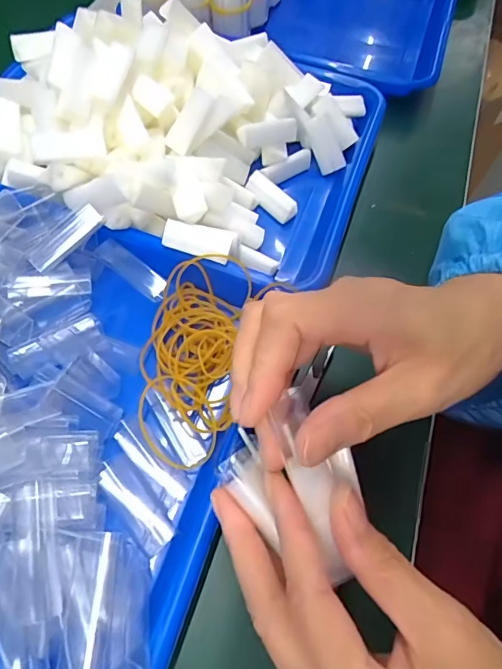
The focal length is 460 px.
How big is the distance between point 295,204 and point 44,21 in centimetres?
145.1

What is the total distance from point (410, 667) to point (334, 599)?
3.2cm

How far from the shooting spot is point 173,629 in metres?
0.23

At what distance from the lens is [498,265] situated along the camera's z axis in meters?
0.24

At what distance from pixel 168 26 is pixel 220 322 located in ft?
0.76

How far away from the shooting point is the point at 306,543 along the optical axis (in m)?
0.19

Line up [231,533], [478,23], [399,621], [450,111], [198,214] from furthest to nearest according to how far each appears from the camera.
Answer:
1. [478,23]
2. [450,111]
3. [198,214]
4. [231,533]
5. [399,621]

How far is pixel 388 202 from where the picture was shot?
38.2cm

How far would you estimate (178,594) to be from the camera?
0.24 meters

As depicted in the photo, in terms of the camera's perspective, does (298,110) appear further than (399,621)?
Yes

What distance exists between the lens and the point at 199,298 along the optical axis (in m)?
0.31

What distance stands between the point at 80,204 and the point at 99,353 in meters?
0.10

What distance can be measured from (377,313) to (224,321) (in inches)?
5.13

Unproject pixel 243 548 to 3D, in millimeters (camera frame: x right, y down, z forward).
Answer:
(-4, 91, 205)

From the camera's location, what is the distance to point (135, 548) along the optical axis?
251 millimetres

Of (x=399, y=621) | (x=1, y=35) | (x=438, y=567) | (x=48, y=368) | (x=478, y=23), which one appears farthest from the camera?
(x=1, y=35)

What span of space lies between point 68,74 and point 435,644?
354 millimetres

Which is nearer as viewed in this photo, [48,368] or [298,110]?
[48,368]

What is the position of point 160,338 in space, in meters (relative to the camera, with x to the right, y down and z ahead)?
(-0.060, 0.002, 0.298)

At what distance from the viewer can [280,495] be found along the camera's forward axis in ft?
0.66

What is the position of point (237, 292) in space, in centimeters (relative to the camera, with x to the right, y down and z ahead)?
(-1.0, -3.0, 31.3)

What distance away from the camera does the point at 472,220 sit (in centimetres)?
26.0

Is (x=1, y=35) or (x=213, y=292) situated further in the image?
(x=1, y=35)
